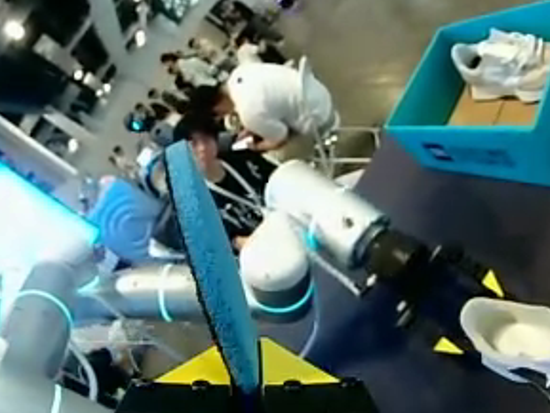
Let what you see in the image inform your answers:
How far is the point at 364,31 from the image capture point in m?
3.983

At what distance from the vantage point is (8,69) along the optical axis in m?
5.606

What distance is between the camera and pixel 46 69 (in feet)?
20.563

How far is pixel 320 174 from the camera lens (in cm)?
61.4

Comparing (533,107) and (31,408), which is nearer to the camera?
(31,408)

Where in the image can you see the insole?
(206, 250)

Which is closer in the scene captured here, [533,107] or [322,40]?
[533,107]

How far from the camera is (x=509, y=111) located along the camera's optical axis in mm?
687

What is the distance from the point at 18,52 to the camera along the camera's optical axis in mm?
5553

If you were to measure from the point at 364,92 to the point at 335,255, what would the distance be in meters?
2.938

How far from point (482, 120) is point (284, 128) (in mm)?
1634

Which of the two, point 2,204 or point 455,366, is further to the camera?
point 2,204

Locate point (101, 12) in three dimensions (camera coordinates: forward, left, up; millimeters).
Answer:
(6470, 3258, 3697)

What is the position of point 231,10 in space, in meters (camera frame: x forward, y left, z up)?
(6.455, 0.738, 3.462)

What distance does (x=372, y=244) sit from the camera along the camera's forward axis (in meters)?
0.532

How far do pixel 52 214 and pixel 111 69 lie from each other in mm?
6046

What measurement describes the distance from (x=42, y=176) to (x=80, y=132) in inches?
45.81

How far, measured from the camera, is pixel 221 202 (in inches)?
68.79
